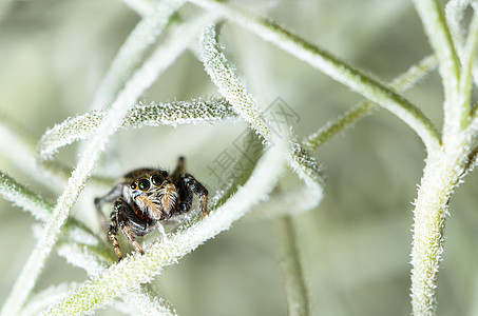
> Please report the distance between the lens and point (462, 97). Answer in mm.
approx. 44 mm
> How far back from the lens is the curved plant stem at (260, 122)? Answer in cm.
approx. 4.4 cm
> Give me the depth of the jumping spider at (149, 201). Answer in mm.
approx. 51 mm
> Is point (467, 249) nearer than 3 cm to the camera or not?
no
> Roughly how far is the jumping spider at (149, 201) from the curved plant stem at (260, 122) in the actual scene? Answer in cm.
approx. 1.0 cm
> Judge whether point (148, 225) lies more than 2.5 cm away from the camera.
yes
